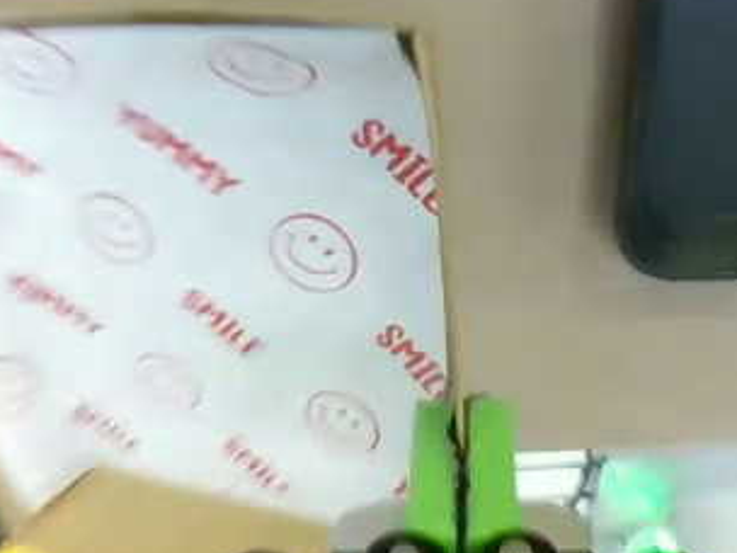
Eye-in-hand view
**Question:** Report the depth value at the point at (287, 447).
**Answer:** approximately 0.178 metres

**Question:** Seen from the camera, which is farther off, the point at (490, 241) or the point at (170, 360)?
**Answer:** the point at (490, 241)

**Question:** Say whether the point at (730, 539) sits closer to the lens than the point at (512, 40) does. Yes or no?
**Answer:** no

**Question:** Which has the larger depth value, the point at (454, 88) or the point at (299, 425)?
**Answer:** the point at (454, 88)

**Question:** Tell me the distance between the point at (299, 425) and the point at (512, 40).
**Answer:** approximately 0.212 metres

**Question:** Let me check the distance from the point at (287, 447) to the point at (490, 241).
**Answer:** approximately 0.211 metres

